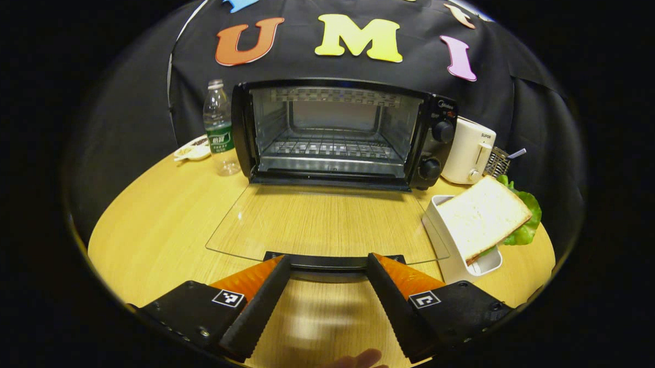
The image puts the white holder seen at (457, 254) at a depth of 127 millimeters.
The distance from the white toaster seen at (468, 150) to the small dish seen at (193, 148) is 677 millimeters.
In this image, the depth of the spot at pixel (465, 151) is roughly 254 millimeters.
The estimated depth of the small dish seen at (193, 148) from the camera is 388 millimeters.
The white toaster seen at (468, 150) has a depth from the camera of 250 millimeters.
The range from the camera to the spot at pixel (323, 63) is 471 millimeters.
